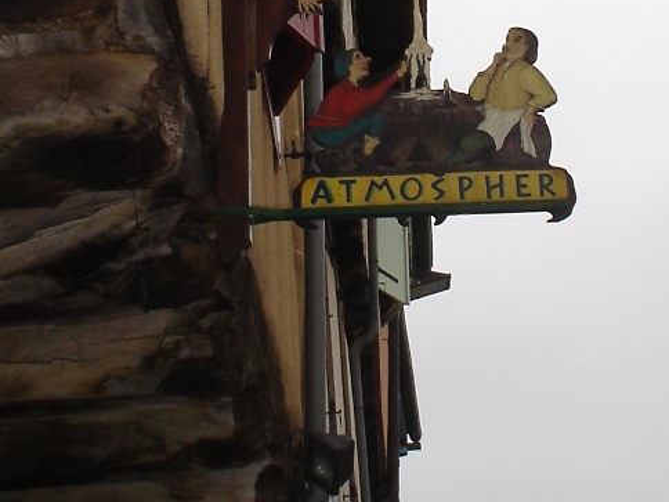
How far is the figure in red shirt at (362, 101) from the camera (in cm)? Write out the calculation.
Edges: (361, 52), (324, 149)
Physical span ≈ 28.4 cm
Span in the image = √((361 - 324)² + (149 - 52)²) = 104 px
Focal length ≈ 2860 px
Depth = focal length · physical span / span in the image = 2860 · 28.4 / 104 = 781.0 cm
